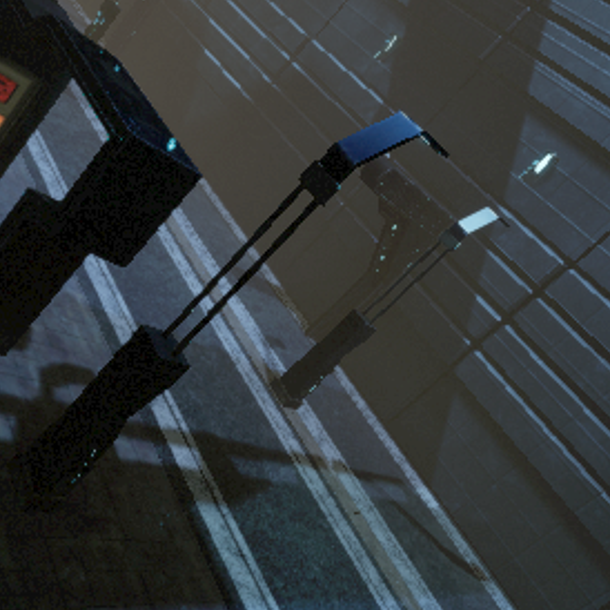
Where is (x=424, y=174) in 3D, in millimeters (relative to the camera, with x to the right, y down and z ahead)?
(3095, -3578, 20560)

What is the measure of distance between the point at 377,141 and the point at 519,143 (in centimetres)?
1400

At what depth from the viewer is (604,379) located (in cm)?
1671

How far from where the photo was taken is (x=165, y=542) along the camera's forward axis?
8943mm

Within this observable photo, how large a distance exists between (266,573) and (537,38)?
1578 cm

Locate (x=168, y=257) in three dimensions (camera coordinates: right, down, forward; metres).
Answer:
(-3.36, -1.14, 16.80)

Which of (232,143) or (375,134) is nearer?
(375,134)

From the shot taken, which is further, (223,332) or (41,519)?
(223,332)

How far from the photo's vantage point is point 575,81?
62.5 feet

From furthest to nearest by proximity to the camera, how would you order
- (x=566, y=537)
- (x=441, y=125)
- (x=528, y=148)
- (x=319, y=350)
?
(x=441, y=125)
(x=528, y=148)
(x=566, y=537)
(x=319, y=350)

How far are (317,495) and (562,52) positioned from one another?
42.9ft

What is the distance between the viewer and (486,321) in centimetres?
1846

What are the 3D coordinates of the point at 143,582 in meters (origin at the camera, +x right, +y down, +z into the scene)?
(-1.92, 3.25, 8.09)

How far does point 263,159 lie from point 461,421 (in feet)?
36.8

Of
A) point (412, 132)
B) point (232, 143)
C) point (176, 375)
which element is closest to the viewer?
point (412, 132)

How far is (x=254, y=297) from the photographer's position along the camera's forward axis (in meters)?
19.5

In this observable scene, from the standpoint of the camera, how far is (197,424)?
38.9 feet

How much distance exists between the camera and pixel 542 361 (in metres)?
17.6

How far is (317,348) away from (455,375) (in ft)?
16.1

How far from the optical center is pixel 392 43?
885 inches

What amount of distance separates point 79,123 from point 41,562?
49.7 feet

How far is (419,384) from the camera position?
755 inches

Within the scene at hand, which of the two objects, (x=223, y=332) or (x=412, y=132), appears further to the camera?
(x=223, y=332)
